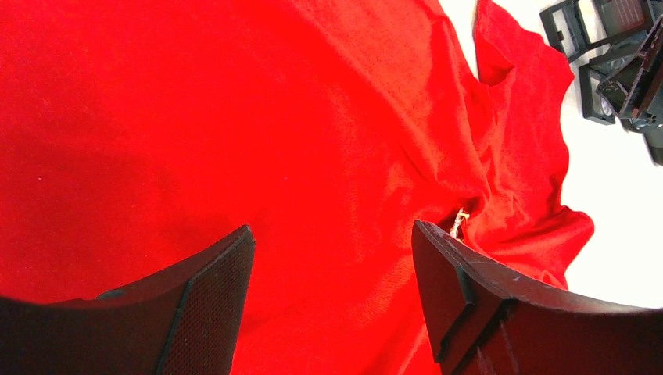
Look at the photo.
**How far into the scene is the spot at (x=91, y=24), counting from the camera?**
6.2 inches

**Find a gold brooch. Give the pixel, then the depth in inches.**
(x=460, y=221), 9.9 inches

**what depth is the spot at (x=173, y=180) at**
6.6 inches

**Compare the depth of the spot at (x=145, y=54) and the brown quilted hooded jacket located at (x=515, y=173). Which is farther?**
not in frame

